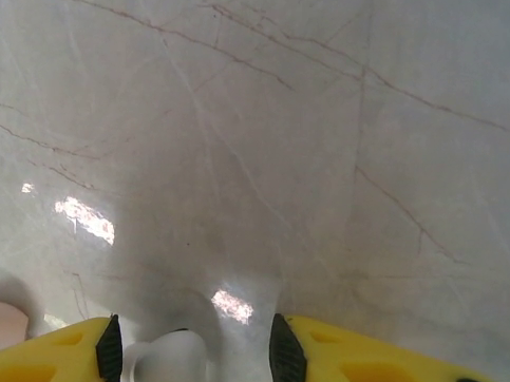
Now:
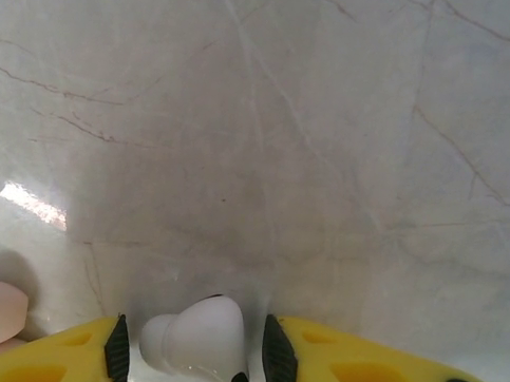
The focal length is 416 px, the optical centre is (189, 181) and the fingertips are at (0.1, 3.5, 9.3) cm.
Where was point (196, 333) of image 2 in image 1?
[164, 362]
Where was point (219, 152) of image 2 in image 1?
[182, 202]
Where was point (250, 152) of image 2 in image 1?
[209, 203]
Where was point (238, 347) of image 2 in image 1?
[199, 378]
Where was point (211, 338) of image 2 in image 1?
[177, 367]
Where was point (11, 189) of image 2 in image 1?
[14, 225]
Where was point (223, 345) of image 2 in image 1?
[186, 375]
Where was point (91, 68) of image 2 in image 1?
[73, 128]
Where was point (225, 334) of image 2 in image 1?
[189, 365]
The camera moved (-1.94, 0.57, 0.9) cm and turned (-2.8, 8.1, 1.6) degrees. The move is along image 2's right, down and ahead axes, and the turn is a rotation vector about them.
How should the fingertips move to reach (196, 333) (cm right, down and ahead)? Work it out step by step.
Same point in image 1: (164, 362)
Lens distortion: small
With the camera's turn undone = (164, 362) rotated by (2.8, -8.1, -1.6) degrees = (110, 343)
Shift in x = 110 - 196 = -86 px
Pixels from centre = 110 - 189 = -79 px
Depth = (focal length × move right - pixels from centre × move ahead) / shift = (416 × (-1.94) - (-79) × 0.9) / (-86) = (-807.04 - (-71.1)) / (-86) = -735.94 / (-86) = 8.6 cm
Right of the camera = (x - centre x) × depth / focal length = (196 - 189) × 8.6 / 416 = 0.1 cm
Down from the camera = (y - centre y) × depth / focal length = (333 - 181) × 8.6 / 416 = 3.1 cm
From the fingertips = (right, down, depth) - fingertips = (0.1, 3.1, 8.6) - (0.1, 3.5, 9.3) = (0.0, -0.4, -0.7) cm
Would closing now pinch that exact spot? yes
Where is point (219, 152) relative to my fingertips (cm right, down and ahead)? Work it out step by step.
Same point in image 1: (182, 202)
Lens distortion: small
With the camera's turn undone = (182, 202) rotated by (2.8, -8.1, -1.6) degrees = (123, 183)
Shift in x = 123 - 219 = -96 px
Pixels from centre = 123 - 189 = -66 px
Depth = (focal length × move right - pixels from centre × move ahead) / shift = (416 × (-1.94) - (-66) × 0.9) / (-96) = (-807.04 - (-59.4)) / (-96) = -747.64 / (-96) = 7.8 cm
Right of the camera = (x - centre x) × depth / focal length = (219 - 189) × 7.8 / 416 = 0.6 cm
Down from the camera = (y - centre y) × depth / focal length = (152 - 181) × 7.8 / 416 = -0.5 cm
From the fingertips = (right, down, depth) - fingertips = (0.6, -0.5, 7.8) - (0.1, 3.5, 9.3) = (0.5, -4.0, -1.5) cm
Would closing now pinch that exact spot? no
